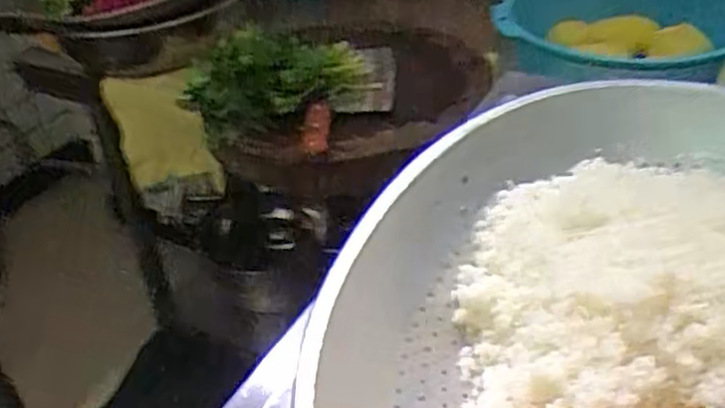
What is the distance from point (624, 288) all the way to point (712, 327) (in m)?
0.061

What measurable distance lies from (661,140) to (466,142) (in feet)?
0.608

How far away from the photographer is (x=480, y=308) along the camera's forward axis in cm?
56.7

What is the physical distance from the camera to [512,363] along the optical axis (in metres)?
0.522

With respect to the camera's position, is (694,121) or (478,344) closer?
(478,344)

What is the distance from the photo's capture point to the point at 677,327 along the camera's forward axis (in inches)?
19.73

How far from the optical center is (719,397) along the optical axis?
48.2 cm

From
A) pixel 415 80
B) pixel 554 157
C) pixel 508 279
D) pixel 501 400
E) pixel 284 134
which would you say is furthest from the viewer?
pixel 415 80

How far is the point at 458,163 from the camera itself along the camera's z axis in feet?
2.082

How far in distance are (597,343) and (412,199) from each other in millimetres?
178

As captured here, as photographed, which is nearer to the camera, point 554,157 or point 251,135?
point 554,157

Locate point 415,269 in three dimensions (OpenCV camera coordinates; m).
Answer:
(0.040, 0.049, 0.570)

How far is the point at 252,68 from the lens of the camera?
36.23 inches

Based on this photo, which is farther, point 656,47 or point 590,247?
point 656,47

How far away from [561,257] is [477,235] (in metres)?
0.080

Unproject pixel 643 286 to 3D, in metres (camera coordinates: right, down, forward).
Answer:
(0.190, 0.055, 0.513)

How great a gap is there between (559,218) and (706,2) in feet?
2.026

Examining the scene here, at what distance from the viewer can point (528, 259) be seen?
57.5cm

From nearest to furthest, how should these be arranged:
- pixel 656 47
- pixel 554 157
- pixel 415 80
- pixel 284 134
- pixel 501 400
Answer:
pixel 501 400 → pixel 554 157 → pixel 284 134 → pixel 656 47 → pixel 415 80

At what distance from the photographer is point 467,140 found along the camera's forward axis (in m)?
0.645

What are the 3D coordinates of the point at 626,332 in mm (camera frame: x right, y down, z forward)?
(173, 84, 498)

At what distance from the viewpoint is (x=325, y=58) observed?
0.945m

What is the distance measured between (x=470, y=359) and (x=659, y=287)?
14.0cm
